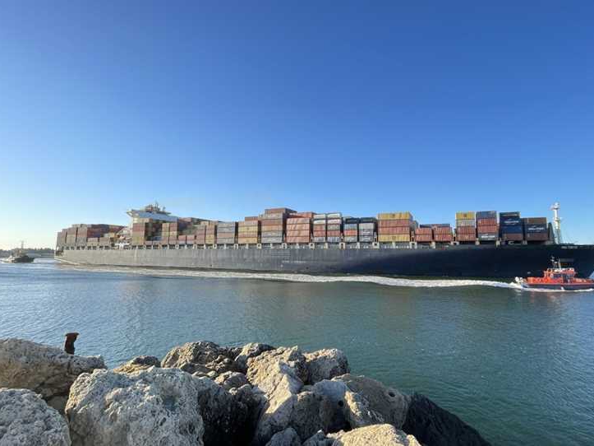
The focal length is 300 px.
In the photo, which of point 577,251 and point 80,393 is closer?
point 80,393

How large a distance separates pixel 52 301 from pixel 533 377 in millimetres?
34516

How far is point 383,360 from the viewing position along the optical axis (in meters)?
12.5

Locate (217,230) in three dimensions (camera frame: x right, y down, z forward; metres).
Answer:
(-18.15, 1.97, 69.13)

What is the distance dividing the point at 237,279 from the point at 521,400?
43662 mm

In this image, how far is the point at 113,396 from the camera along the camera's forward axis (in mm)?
3881

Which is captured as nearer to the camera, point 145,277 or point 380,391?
point 380,391

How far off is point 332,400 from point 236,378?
229 centimetres

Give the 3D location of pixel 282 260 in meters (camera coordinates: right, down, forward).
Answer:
(-2.74, 7.38, 57.62)

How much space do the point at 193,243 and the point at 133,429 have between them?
232 feet

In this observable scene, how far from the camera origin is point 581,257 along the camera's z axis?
125 ft

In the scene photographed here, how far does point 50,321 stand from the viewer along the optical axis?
19739 millimetres

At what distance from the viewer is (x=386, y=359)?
12550 mm

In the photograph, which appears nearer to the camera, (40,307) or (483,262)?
(40,307)

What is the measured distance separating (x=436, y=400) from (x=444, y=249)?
38.4 meters

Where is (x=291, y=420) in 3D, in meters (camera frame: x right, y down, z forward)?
(-0.09, 3.57, 5.36)

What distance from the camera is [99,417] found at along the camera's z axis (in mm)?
3696

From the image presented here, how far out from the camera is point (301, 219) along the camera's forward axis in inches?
2323

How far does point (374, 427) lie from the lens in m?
4.35

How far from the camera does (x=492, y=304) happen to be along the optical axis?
82.0 feet

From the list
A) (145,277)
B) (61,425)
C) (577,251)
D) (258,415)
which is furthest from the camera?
(145,277)

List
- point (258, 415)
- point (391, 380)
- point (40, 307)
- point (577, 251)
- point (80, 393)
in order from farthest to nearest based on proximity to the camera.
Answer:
point (577, 251)
point (40, 307)
point (391, 380)
point (258, 415)
point (80, 393)

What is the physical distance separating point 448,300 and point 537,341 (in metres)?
12.5
